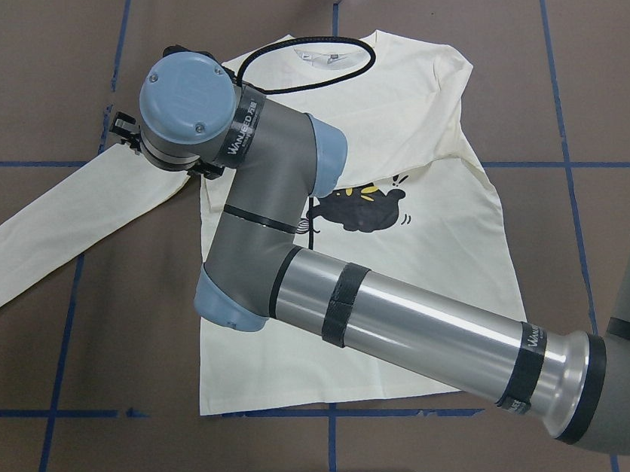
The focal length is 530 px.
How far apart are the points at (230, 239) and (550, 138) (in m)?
0.658
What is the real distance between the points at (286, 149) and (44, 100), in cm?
67.7
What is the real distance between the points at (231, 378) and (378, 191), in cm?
37.6
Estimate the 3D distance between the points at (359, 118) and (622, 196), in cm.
46.5
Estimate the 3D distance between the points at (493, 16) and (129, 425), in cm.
94.8
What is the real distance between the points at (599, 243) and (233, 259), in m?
0.630
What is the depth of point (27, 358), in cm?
78.4
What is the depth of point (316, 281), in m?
0.476
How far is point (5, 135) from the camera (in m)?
0.908
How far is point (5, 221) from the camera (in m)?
0.853
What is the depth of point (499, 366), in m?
0.437
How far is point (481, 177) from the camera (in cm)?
88.7
